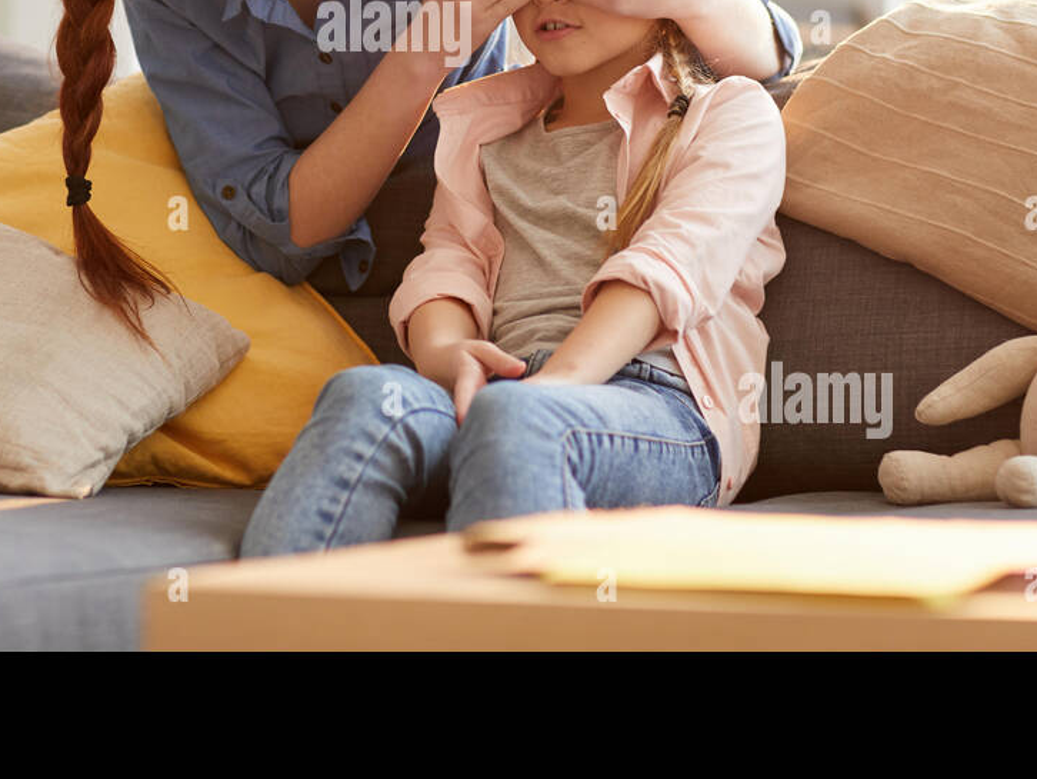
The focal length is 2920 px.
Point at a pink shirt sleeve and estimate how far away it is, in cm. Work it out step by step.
Location: (709, 209)
Opposite edges: (659, 315), (767, 93)
Size in pixels = √((767 - 659)² + (315 - 93)²) = 247 px
True size ≈ 19.0 cm
Depth = focal length · true size / size in pixels = 2920 · 19.0 / 247 = 224.6 cm
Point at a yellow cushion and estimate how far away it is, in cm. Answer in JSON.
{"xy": [144, 222], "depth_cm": 248.2}
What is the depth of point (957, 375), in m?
2.26
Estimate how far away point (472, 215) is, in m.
2.42
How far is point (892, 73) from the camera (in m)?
2.37
